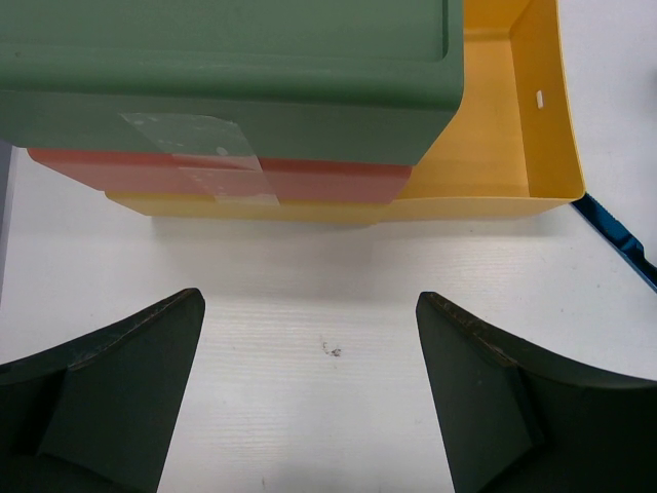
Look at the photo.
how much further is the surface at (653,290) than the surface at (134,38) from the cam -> 205mm.
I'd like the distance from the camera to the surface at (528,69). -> 344mm.
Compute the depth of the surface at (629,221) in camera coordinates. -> 343mm.
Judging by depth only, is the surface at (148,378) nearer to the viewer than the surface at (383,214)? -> Yes.
